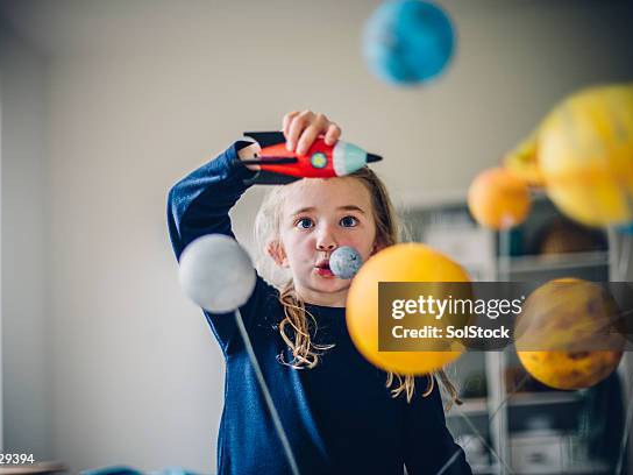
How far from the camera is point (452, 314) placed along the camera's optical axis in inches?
23.7

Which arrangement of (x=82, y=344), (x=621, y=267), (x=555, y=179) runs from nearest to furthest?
(x=555, y=179) < (x=82, y=344) < (x=621, y=267)

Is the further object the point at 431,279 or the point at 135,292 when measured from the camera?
the point at 135,292

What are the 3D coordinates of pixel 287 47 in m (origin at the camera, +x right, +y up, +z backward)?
(-0.07, 0.47, -1.60)

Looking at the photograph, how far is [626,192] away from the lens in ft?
1.69

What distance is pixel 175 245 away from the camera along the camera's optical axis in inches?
27.9

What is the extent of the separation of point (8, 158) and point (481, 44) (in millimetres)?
1255

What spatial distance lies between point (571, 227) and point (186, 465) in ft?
4.02

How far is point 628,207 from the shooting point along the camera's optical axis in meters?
0.52

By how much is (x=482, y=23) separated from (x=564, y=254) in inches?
26.4

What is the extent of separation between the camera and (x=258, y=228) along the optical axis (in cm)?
92

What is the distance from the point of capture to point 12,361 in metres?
1.31

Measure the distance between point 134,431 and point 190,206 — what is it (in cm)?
105

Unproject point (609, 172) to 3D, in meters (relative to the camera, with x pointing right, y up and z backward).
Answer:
(0.23, 0.05, -0.50)

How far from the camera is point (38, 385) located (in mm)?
1393

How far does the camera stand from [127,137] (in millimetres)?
1559

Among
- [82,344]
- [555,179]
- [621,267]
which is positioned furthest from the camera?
[621,267]

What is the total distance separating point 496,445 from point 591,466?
0.24 meters

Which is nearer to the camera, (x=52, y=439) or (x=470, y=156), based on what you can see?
(x=52, y=439)

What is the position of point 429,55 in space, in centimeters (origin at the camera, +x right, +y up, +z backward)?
(10, 16, -56)

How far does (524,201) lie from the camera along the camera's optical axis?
2.13ft

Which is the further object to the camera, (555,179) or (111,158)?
(111,158)

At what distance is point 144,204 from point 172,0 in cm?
48
